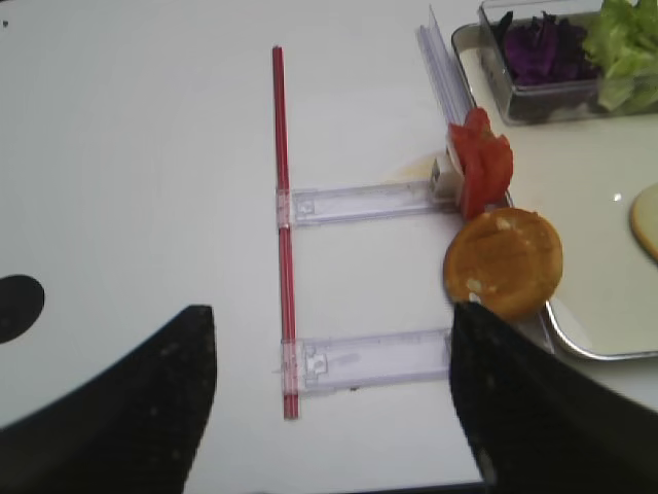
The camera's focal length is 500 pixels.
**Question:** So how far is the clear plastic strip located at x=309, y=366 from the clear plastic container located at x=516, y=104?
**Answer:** About 29.6 cm.

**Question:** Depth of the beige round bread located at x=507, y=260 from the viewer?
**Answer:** About 35.5 cm.

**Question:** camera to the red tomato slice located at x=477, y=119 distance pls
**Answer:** About 41.0 cm.

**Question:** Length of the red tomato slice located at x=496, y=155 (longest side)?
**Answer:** About 4.7 cm.

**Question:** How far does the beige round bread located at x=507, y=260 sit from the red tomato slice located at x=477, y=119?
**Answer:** About 12.4 cm.

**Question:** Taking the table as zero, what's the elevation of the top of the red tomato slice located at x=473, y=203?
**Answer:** About 6.2 cm.

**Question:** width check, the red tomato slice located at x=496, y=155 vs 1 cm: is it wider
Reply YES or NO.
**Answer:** YES.

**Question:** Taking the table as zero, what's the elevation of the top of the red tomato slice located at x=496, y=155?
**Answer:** About 6.8 cm.

